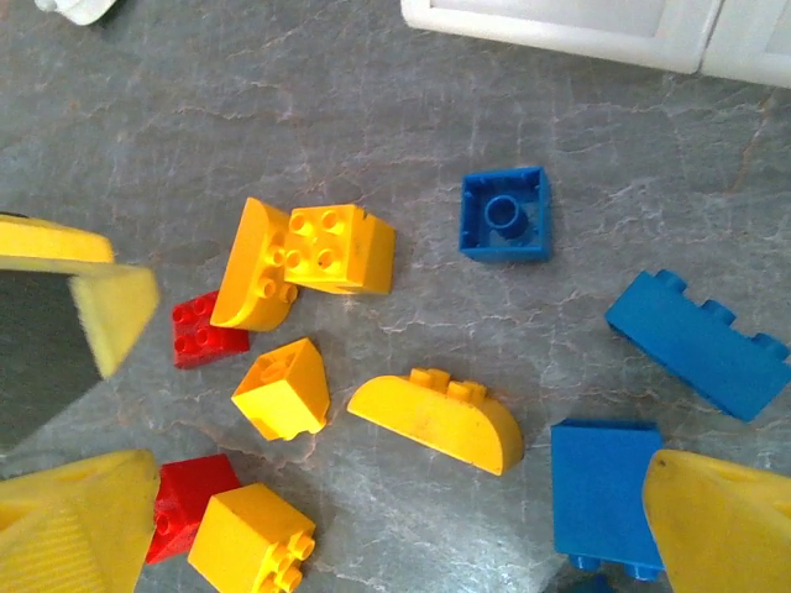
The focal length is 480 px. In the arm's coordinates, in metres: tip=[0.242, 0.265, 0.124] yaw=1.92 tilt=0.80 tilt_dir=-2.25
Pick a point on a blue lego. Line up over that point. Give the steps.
Blue lego: pixel (737, 371)
Going straight down, the gripper lands at: (519, 437)
Offset right in the picture ≈ 0.066 m
Offset up in the picture ≈ 0.022 m
Picture right, in the arm's axes = (cos(yaw), sin(yaw)) = (cos(1.92), sin(1.92)) = (-0.342, 0.940)
Picture up, in the arm's axes = (-sin(yaw), cos(yaw)) = (-0.940, -0.342)
Move = offset right × picture right + offset up × picture up = 0.066 × (-0.342, 0.940) + 0.022 × (-0.940, -0.342) = (-0.043, 0.055) m
New position = tip + move = (0.242, 0.265) + (-0.043, 0.055) = (0.199, 0.320) m
Length of the move = √((-0.043)² + 0.055²) = 0.070 m
Lined up already (within 0.02 m)? 0.070 ≥ 0.02, so no
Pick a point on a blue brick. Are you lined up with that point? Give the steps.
Blue brick: pixel (600, 456)
Going straight down, the gripper lands at: (519, 437)
Offset right in the picture ≈ 0.027 m
Offset up in the picture ≈ -0.004 m
Picture right, in the arm's axes = (cos(yaw), sin(yaw)) = (cos(1.92), sin(1.92)) = (-0.342, 0.940)
Picture up, in the arm's axes = (-sin(yaw), cos(yaw)) = (-0.940, -0.342)
Move = offset right × picture right + offset up × picture up = 0.027 × (-0.342, 0.940) + (-0.004) × (-0.940, -0.342) = (-0.005, 0.027) m
New position = tip + move = (0.242, 0.265) + (-0.005, 0.027) = (0.237, 0.292) m
Length of the move = √((-0.005)² + 0.027²) = 0.027 m
Lined up (within 0.02 m)? 0.027 ≥ 0.02, so no
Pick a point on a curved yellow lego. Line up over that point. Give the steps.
Curved yellow lego: pixel (446, 414)
Going straight down, the gripper lands at: (519, 437)
Offset right in the picture ≈ -0.021 m
Offset up in the picture ≈ 0.009 m
Picture right, in the arm's axes = (cos(yaw), sin(yaw)) = (cos(1.92), sin(1.92)) = (-0.342, 0.940)
Picture up, in the arm's axes = (-sin(yaw), cos(yaw)) = (-0.940, -0.342)
Move = offset right × picture right + offset up × picture up = -0.021 × (-0.342, 0.940) + 0.009 × (-0.940, -0.342) = (-0.001, -0.023) m
New position = tip + move = (0.242, 0.265) + (-0.001, -0.023) = (0.241, 0.242) m
Length of the move = √((-0.001)² + (-0.023)²) = 0.023 m
Lined up already (within 0.02 m)? 0.023 ≥ 0.02, so no
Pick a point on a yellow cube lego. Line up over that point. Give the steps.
Yellow cube lego: pixel (253, 540)
Going straight down, the gripper lands at: (519, 437)
Offset right in the picture ≈ -0.109 m
Offset up in the picture ≈ -0.044 m
Picture right, in the arm's axes = (cos(yaw), sin(yaw)) = (cos(1.92), sin(1.92)) = (-0.342, 0.940)
Picture up, in the arm's axes = (-sin(yaw), cos(yaw)) = (-0.940, -0.342)
Move = offset right × picture right + offset up × picture up = -0.109 × (-0.342, 0.940) + (-0.044) × (-0.940, -0.342) = (0.079, -0.087) m
New position = tip + move = (0.242, 0.265) + (0.079, -0.087) = (0.321, 0.178) m
Length of the move = √(0.079² + (-0.087)²) = 0.118 m
Lined up already (within 0.02 m)? 0.118 ≥ 0.02, so no
